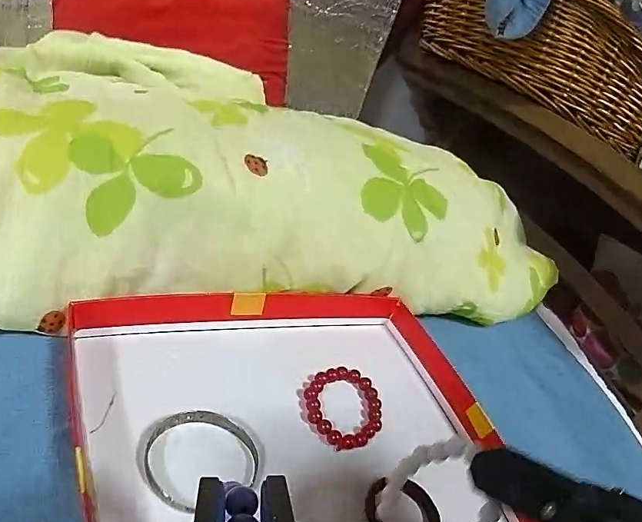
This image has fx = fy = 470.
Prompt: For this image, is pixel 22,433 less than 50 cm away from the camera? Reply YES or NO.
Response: YES

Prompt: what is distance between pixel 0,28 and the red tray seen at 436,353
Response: 86.3 cm

